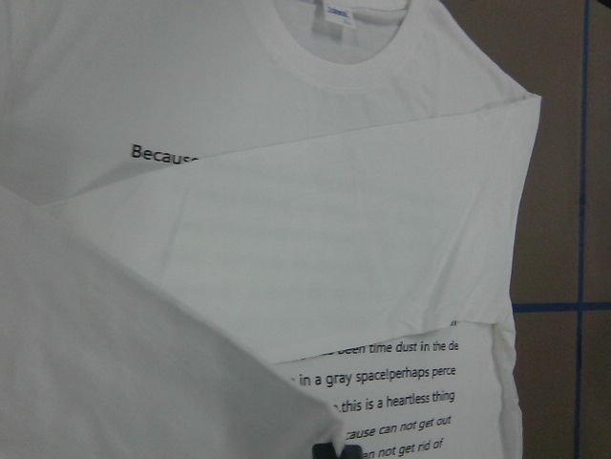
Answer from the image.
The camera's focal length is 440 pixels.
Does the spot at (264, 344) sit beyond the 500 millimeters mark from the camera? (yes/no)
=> No
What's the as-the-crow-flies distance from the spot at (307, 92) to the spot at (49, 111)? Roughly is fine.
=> Around 188 millimeters
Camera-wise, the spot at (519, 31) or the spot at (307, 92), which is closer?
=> The spot at (307, 92)
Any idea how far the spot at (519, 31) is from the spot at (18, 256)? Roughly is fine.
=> Around 540 millimeters
